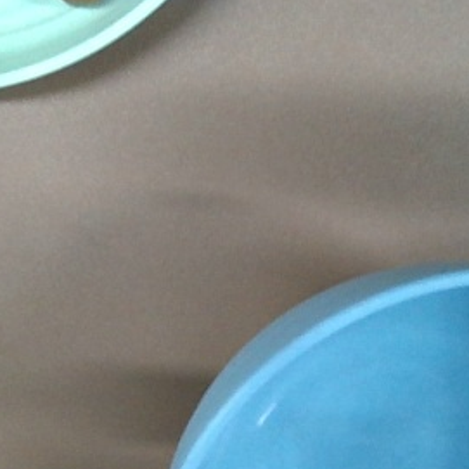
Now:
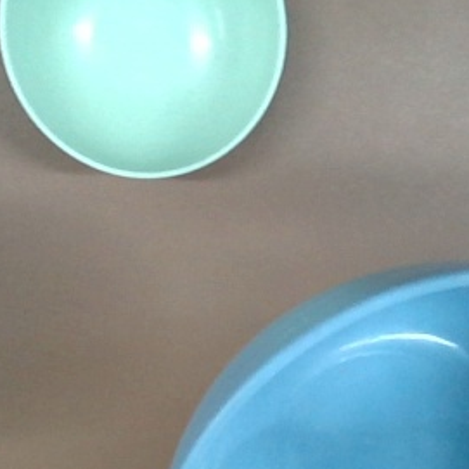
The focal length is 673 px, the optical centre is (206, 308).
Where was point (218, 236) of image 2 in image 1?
out of view
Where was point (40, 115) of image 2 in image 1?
out of view
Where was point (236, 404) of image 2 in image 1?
moved
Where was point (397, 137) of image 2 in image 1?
out of view
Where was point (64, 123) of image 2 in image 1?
out of view
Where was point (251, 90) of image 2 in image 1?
out of view
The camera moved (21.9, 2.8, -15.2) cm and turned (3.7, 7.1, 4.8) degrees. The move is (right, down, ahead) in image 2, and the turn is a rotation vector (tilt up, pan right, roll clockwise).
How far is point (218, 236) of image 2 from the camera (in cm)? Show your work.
Same point in image 1: out of view, so can't triangulate
Estimated depth ≈ 40.2 cm
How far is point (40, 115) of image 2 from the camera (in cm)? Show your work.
Same point in image 1: out of view, so can't triangulate
Estimated depth ≈ 32.3 cm
